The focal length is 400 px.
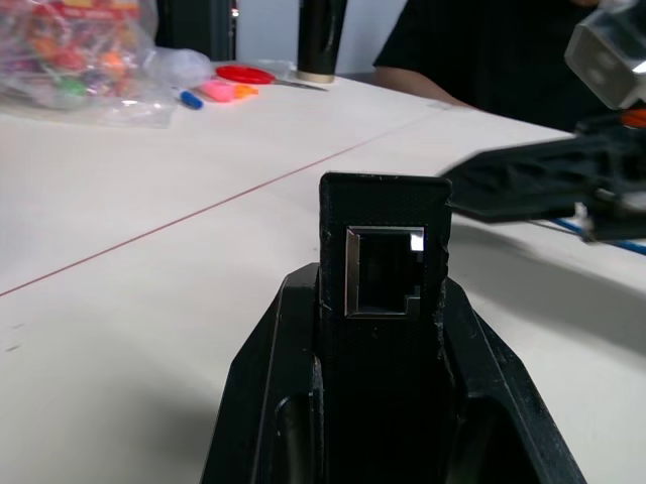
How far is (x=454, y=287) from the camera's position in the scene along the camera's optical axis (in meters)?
0.083

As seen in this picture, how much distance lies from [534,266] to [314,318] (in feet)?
0.629

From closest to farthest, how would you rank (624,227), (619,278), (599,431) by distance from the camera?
(599,431) < (624,227) < (619,278)

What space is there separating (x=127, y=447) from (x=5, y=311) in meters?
0.083

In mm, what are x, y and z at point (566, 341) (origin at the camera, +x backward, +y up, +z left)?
(-174, -43, -107)

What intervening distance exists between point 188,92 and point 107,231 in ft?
0.886

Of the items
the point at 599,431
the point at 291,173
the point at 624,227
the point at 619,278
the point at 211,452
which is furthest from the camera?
the point at 291,173

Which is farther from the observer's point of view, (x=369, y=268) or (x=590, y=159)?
(x=590, y=159)

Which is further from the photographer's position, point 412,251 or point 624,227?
point 624,227

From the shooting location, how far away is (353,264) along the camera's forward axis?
0.068m

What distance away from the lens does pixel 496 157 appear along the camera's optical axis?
0.183 meters

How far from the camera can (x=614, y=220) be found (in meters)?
0.170

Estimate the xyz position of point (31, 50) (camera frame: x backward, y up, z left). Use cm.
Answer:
(-32.8, 16.2, 24.4)

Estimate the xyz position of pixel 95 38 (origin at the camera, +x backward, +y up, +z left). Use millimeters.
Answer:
(-347, 183, 202)

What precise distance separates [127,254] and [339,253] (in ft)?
0.510

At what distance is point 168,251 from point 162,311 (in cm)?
4.4

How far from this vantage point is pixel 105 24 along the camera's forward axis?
0.348 metres

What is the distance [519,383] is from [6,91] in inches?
17.03

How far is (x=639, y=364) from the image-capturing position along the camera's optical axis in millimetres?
168

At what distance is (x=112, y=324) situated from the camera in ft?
0.493

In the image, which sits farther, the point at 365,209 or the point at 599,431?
the point at 599,431

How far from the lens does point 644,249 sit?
0.263 meters

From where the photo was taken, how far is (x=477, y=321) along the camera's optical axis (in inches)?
2.85
